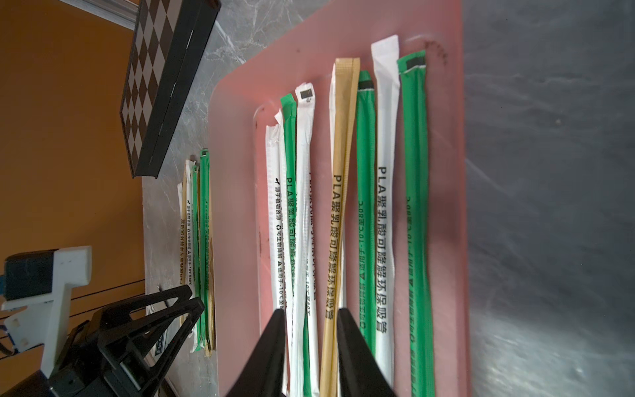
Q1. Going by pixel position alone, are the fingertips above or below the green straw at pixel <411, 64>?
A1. Below.

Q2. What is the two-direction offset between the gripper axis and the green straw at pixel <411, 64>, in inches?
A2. 2.1 inches right, 3.7 inches up.

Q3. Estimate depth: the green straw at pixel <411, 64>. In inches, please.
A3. 4.7 inches.

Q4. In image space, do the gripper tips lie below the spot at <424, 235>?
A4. Yes.

